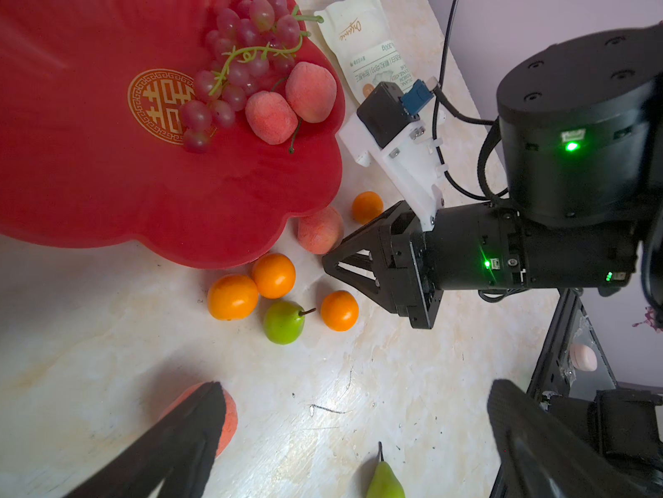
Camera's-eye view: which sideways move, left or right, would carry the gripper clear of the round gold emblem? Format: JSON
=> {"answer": "right"}
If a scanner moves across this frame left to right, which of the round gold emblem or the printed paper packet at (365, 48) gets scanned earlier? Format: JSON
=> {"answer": "the round gold emblem"}
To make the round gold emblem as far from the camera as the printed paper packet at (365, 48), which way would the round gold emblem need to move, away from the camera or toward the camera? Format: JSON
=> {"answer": "away from the camera"}
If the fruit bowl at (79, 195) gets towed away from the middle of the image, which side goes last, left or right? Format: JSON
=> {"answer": "right"}
